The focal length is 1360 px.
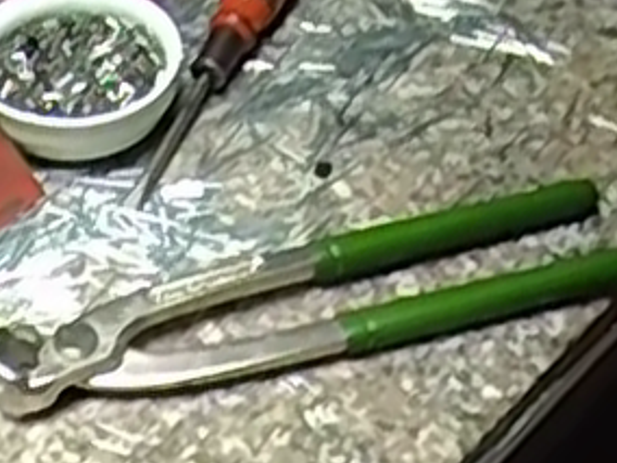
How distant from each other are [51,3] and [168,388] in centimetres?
16.2

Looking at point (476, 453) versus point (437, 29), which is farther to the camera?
point (437, 29)

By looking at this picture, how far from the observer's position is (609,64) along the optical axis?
0.513 meters

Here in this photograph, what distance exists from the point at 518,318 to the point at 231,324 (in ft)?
0.291

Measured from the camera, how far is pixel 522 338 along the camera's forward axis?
0.422 meters

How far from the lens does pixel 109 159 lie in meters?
0.459

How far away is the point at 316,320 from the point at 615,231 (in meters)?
0.105

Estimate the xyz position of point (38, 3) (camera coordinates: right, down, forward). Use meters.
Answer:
(-0.097, -0.082, 0.481)

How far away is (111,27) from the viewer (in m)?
0.482

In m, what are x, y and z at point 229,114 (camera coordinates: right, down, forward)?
(-0.028, -0.042, 0.482)

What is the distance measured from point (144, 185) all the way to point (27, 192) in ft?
0.128

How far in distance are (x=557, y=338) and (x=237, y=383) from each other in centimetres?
9.9

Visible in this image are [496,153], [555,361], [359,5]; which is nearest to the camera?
[555,361]

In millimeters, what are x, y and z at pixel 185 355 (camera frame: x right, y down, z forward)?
(-36, 37, 403)

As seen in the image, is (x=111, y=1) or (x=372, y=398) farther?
(x=111, y=1)

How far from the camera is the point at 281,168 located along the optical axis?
0.464 meters

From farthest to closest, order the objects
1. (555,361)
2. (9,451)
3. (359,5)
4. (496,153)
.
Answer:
(359,5)
(496,153)
(555,361)
(9,451)

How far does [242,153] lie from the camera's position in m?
0.469

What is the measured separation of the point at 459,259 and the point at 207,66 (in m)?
0.114

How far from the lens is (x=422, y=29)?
1.719 feet

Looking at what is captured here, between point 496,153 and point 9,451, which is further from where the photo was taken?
point 496,153

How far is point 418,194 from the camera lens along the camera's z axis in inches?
18.07

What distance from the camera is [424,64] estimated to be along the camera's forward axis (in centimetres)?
50.7
